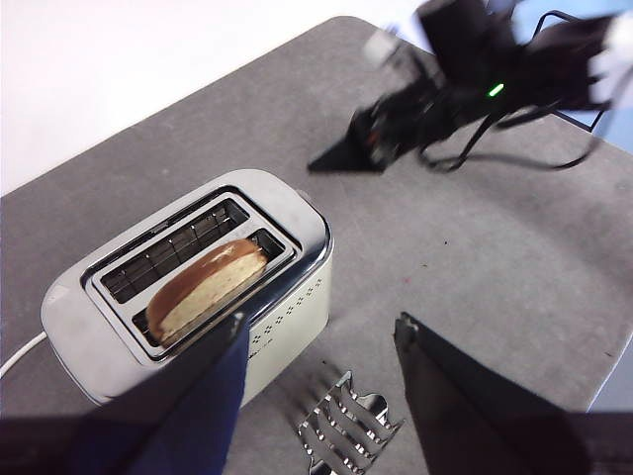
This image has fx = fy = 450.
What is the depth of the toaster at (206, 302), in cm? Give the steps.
Actual span: about 24.4 cm
Opposite edges: (78, 385), (327, 226)
Span in the image = sqrt((327 - 78)^2 + (385 - 226)^2) = 295 px
Distance from the camera = focal length * actual span / span in the image = 450 * 24.4 / 295 = 37.2 cm
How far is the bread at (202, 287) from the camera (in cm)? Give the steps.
Actual span: about 10.1 cm
Opposite edges: (149, 327), (258, 247)
Span in the image = sqrt((258 - 149)^2 + (327 - 247)^2) = 135 px
Distance from the camera = focal length * actual span / span in the image = 450 * 10.1 / 135 = 33.7 cm
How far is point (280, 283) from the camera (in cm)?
39.6
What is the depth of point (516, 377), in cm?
53.3
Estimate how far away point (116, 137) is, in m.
0.756
